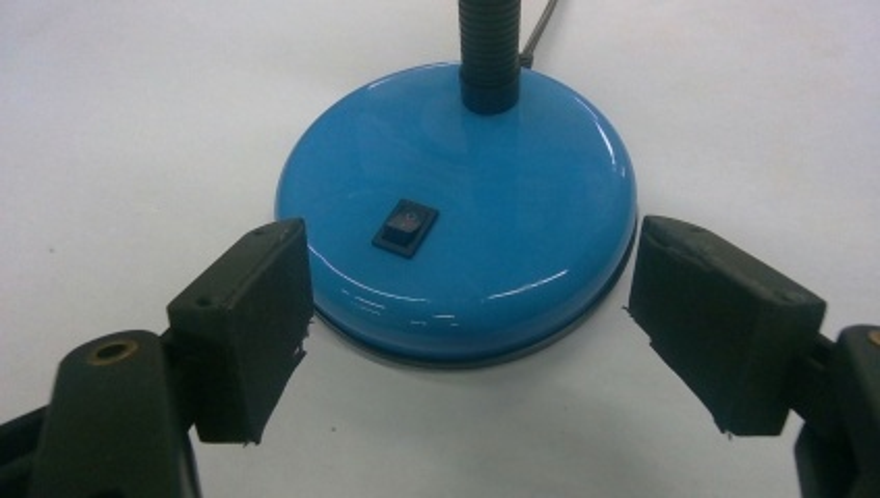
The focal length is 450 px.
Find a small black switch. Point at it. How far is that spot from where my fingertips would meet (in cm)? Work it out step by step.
Where the fingertips would meet: at (474, 275), depth ≈ 11.2 cm
Small black switch: at (407, 223), depth ≈ 15.3 cm
Ahead = object depth - fingertip depth = 15.3 - 11.2 = 4.1 cm
Right of the fingertips ≈ -1.9 cm
Down from the fingertips ≈ -1.5 cm
Straight-line distance = sqrt(ahead^2 + right^2 + down^2) = sqrt(4.1^2 + (-1.9)^2 + (-1.5)^2) = 4.8 cm
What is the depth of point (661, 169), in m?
0.192
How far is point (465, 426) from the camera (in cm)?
14.1
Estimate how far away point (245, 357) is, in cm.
7.2
